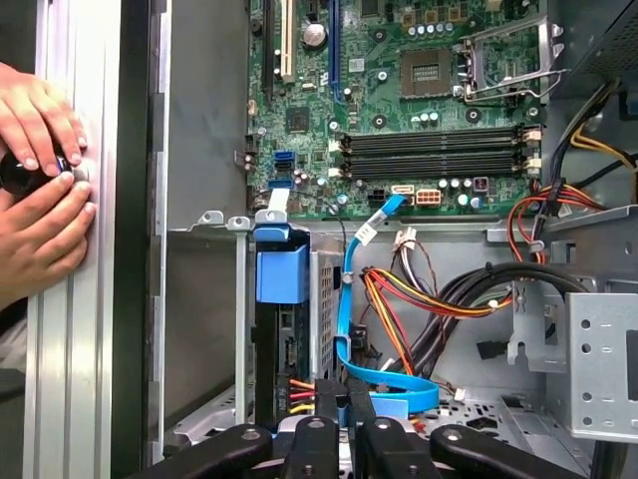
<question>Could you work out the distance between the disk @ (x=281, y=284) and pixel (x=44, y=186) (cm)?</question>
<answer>32.1</answer>
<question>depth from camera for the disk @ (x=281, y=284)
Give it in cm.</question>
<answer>20.2</answer>
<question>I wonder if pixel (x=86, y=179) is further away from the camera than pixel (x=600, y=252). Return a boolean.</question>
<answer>True</answer>
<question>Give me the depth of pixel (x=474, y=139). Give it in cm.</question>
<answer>31.1</answer>
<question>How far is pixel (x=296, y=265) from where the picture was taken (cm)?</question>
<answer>20.2</answer>
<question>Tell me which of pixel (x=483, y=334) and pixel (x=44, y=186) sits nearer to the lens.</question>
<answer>pixel (x=483, y=334)</answer>
